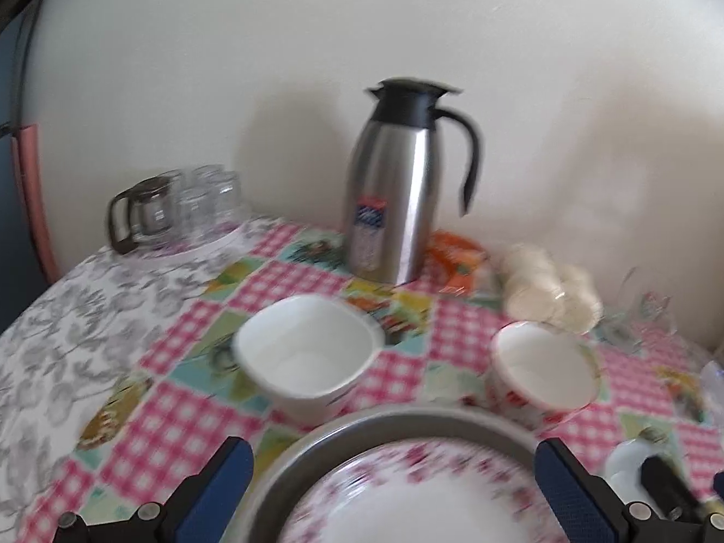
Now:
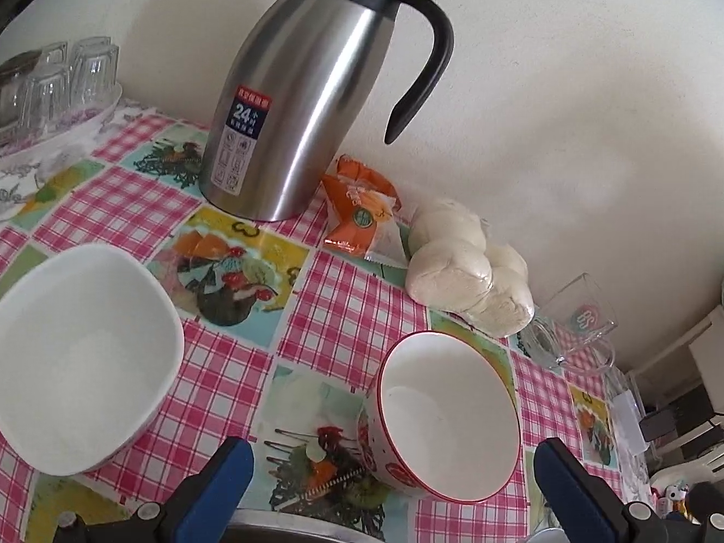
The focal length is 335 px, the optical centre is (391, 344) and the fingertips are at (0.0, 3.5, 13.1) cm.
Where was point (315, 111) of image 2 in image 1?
[411, 205]
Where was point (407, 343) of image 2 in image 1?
[508, 331]
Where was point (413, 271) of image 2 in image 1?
[506, 297]
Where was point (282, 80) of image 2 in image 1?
[385, 188]
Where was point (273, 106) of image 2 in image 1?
[386, 205]
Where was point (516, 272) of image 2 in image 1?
[580, 280]
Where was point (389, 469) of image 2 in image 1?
[509, 400]
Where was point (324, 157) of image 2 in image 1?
[424, 235]
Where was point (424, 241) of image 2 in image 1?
[508, 275]
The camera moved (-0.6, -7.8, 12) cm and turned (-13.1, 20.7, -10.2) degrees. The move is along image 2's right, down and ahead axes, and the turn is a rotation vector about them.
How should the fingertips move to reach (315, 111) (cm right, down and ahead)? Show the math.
Match in image 1: (411, 205)
Lens distortion: too large to triangulate
Depth by eye ≈ 20.9 cm
Right of the camera ≈ -5.9 cm
Down from the camera ≈ -18.1 cm
From the fingertips = (right, down, depth) - fingertips = (-5.9, -18.1, 20.9) - (0.0, 3.5, 13.1) = (-5.9, -21.6, 7.8) cm
Between the fingers? no
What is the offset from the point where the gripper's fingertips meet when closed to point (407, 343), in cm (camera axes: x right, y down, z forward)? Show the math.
Match in image 1: (508, 331)
Lens distortion: small
With the camera's turn undone = (508, 331) rotated by (13.1, -20.7, 10.2) degrees = (391, 265)
Disparity in y = 265 - 343 = -78 px
Pixels from centre = 265 - 344 = -79 px
Depth = (focal length × move down - pixels from centre × move ahead) / disparity = (335 × (-7.8) - (-79) × 12) / (-78) = (-2613 - (-948)) / (-78) = -1665 / (-78) = 21.3 cm
Right of the camera = (x - centre x) × depth / focal length = (407 - 391) × 21.3 / 335 = 1.0 cm
Down from the camera = (y - centre y) × depth / focal length = (343 - 344) × 21.3 / 335 = -0.1 cm
From the fingertips = (right, down, depth) - fingertips = (1.0, -0.1, 21.3) - (0.0, 3.5, 13.1) = (1.0, -3.6, 8.2) cm
Between the fingers? no
